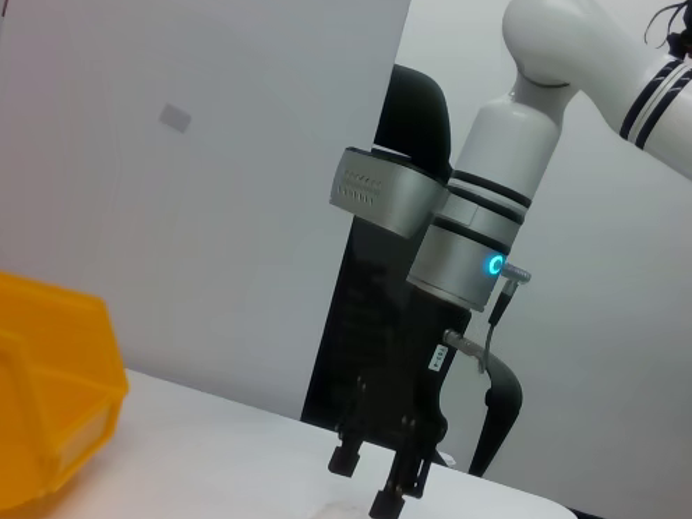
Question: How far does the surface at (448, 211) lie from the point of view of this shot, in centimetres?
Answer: From the lens, the surface at (448, 211) is about 61.6 cm away.

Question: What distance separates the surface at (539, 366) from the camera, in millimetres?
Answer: Seen from the camera, the surface at (539, 366) lies at a depth of 2703 mm.

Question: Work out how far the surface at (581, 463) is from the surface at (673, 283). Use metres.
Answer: The real-world distance between the surface at (581, 463) and the surface at (673, 283) is approximately 0.636 m.

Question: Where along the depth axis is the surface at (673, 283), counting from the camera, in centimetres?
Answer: From where the picture was taken, the surface at (673, 283) is about 264.3 cm away.

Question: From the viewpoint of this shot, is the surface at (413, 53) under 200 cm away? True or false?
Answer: false

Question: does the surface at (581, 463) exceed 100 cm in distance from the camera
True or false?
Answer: true

